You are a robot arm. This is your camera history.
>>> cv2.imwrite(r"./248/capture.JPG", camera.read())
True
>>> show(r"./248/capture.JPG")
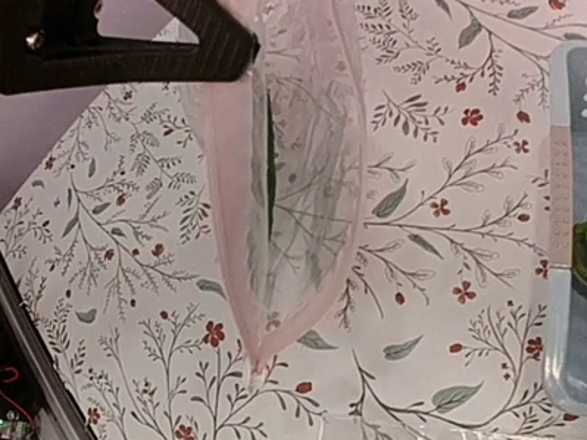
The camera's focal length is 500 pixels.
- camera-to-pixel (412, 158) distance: 14.1in
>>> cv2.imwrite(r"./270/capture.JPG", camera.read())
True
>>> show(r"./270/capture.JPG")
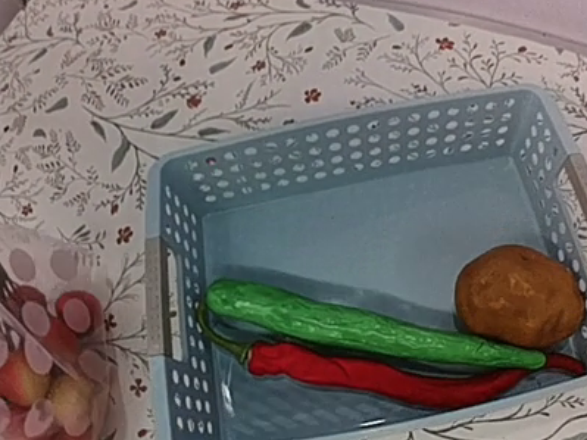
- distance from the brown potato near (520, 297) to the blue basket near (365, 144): 6.1in
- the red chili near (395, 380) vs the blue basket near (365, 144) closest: the red chili
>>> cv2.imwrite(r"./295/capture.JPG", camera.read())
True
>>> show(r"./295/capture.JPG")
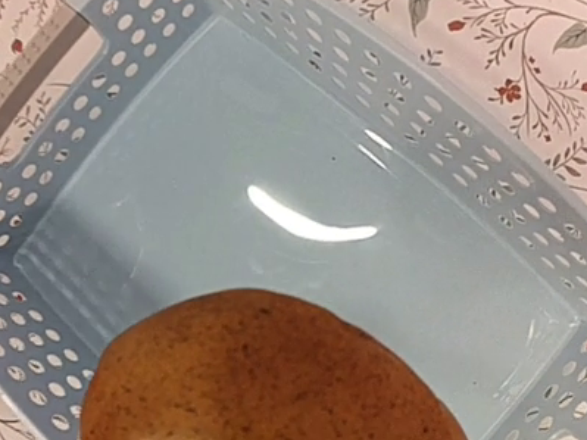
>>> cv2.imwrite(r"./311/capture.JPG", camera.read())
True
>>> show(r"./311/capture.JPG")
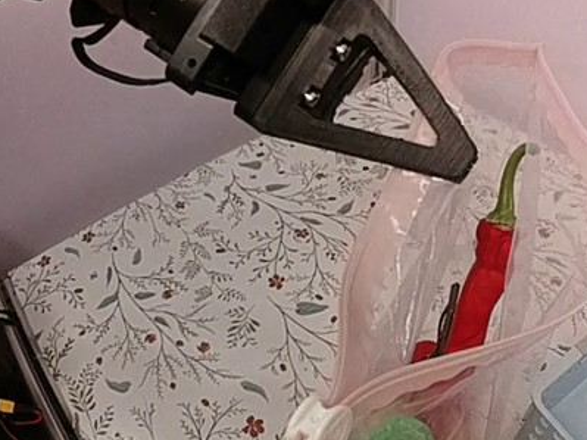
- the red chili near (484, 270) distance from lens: 9.6in
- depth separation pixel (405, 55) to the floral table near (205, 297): 13.4in
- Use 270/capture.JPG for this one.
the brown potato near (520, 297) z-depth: 11.5in
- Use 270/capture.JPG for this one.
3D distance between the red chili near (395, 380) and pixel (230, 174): 7.5in
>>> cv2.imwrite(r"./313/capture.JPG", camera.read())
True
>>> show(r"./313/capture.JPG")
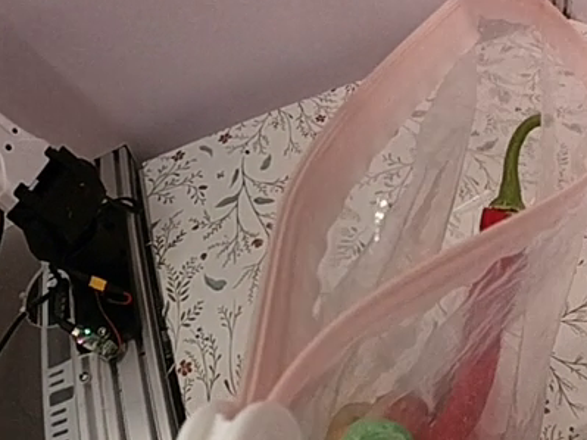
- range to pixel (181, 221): 21.5in
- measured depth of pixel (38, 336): 18.8in
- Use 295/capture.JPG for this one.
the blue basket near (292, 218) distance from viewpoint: 10.0in
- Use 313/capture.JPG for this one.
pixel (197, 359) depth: 16.7in
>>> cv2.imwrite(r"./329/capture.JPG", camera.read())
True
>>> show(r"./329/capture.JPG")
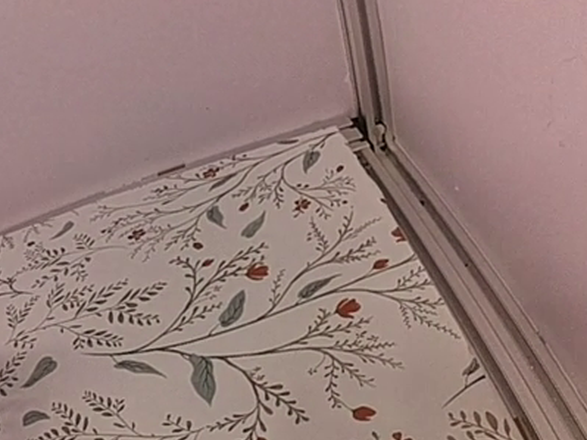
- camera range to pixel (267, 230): 15.0in
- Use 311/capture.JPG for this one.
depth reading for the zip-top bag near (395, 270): 7.0in
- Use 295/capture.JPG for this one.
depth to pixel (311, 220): 10.0in
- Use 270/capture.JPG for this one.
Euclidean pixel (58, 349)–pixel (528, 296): 12.3in
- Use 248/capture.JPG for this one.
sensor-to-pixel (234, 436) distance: 12.4in
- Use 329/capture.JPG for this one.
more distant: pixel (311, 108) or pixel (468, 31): pixel (311, 108)
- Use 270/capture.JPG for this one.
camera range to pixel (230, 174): 14.7in
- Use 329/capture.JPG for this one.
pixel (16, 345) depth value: 13.4in
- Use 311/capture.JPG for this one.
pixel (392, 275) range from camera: 7.0in
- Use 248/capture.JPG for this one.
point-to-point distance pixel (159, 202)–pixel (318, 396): 9.0in
